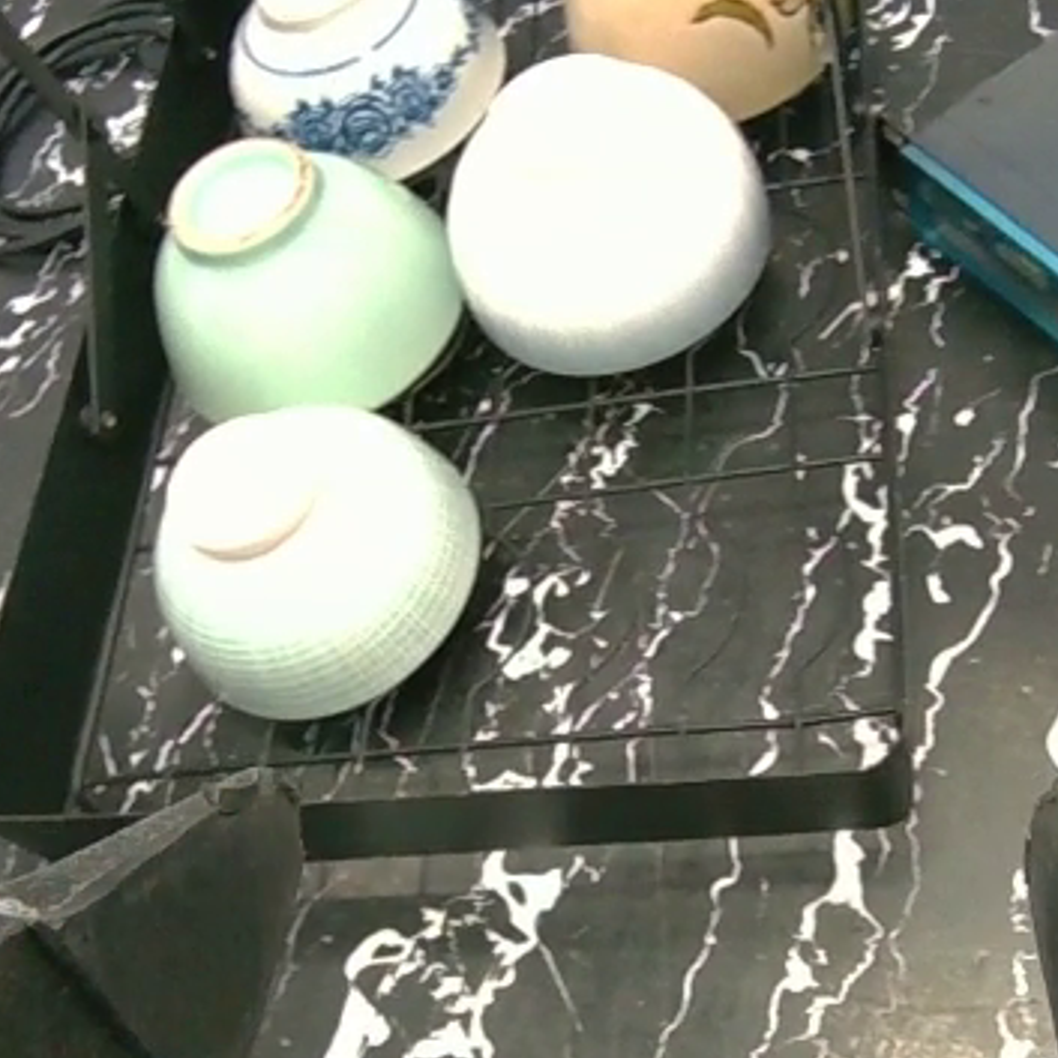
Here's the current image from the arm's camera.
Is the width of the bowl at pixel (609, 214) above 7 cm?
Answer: yep
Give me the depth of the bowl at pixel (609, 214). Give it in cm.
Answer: 42.9 cm
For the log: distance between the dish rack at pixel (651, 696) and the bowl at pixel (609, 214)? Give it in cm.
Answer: 16.0 cm
